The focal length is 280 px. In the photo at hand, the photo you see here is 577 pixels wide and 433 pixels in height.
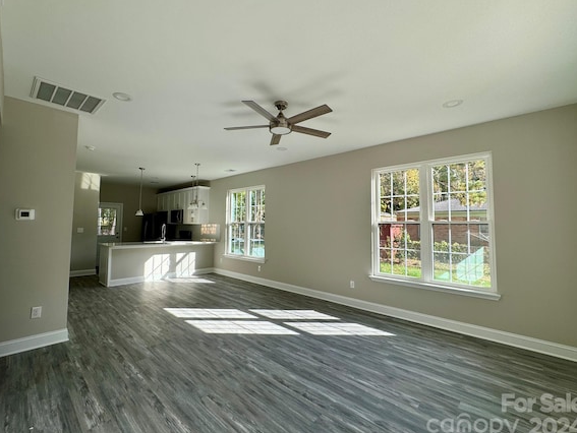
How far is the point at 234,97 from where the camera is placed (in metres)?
2.83

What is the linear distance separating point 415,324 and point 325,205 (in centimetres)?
246

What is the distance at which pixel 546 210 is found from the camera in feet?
10.6

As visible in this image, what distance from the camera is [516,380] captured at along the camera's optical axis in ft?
8.70

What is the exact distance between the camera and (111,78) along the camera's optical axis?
247 cm

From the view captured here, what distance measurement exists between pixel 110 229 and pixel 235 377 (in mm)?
8495

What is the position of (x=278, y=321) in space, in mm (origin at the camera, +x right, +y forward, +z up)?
(-156, 4084, -1525)

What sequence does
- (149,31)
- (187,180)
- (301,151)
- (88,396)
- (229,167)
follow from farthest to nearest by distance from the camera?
(187,180) → (229,167) → (301,151) → (88,396) → (149,31)

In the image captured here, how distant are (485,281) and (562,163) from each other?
1.59 meters

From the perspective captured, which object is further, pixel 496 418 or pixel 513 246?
pixel 513 246

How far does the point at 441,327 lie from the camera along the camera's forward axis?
393 cm

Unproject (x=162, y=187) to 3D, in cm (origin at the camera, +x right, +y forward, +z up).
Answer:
(-455, 982, 106)

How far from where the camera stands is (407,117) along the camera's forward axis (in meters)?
3.43

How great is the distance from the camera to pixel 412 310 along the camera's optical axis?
420 cm

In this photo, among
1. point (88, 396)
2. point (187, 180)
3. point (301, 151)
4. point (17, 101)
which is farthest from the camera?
point (187, 180)

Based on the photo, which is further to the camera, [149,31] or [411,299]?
[411,299]

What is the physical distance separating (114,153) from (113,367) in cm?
395

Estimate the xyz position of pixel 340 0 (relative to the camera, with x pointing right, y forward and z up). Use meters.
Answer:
(0.31, 1.64, 1.30)

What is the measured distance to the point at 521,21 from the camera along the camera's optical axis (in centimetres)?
183

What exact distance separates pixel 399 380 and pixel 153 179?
312 inches

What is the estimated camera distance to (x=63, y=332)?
3178 millimetres

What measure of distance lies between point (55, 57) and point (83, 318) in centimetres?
347

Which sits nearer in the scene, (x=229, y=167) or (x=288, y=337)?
(x=288, y=337)
